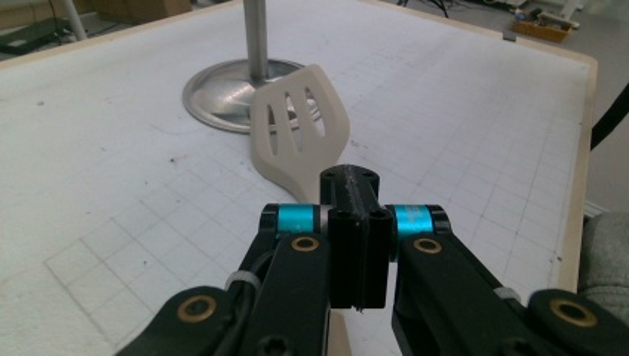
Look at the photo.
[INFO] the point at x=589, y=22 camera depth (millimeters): 2873
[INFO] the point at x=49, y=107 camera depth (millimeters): 285
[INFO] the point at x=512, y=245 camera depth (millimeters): 209
